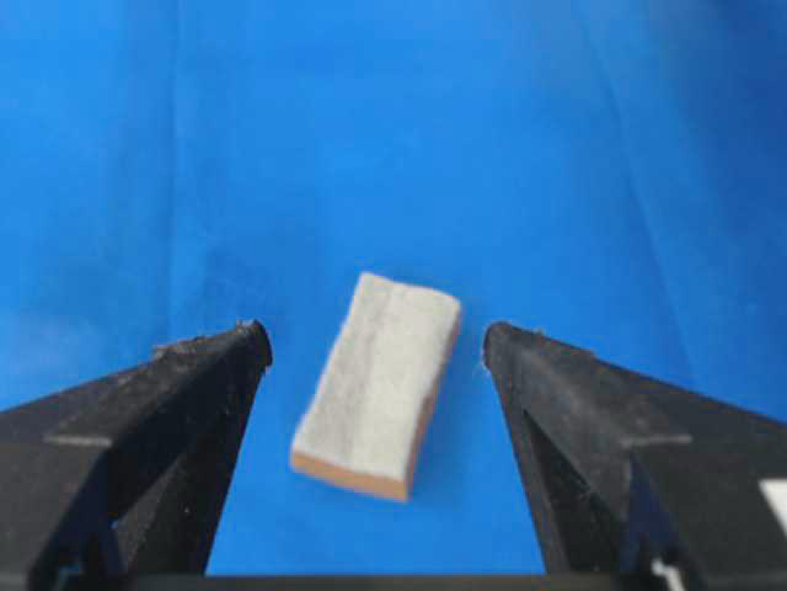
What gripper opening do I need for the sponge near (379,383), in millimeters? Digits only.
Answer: 57
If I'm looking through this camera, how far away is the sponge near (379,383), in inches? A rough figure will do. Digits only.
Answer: 16
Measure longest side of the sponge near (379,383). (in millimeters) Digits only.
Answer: 111
